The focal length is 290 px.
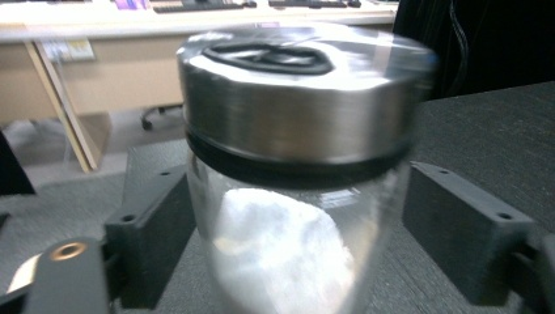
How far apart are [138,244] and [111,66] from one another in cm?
159.4

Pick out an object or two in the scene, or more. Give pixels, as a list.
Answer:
- clear glass jar (295, 196)

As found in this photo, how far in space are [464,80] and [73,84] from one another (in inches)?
72.24

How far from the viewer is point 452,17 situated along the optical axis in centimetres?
114.9

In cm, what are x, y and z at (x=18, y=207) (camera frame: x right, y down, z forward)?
(-113.8, 22.0, 124.0)

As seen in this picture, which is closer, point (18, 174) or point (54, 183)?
point (18, 174)

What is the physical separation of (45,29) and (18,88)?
323mm

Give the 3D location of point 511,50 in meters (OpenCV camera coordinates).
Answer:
(0.932, -0.428, 1.126)

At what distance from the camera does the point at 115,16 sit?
1.368 meters

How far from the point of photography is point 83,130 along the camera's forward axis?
148.1cm

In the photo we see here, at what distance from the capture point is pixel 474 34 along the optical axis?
1161mm

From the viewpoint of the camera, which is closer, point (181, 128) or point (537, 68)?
point (537, 68)

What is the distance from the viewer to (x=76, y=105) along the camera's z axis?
56.41 inches

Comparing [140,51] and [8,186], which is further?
[140,51]

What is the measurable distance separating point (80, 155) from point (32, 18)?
65.4 cm

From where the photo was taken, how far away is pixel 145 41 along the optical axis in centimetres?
136.6

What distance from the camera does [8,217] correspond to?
3.894ft

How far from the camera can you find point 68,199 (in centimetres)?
128.7
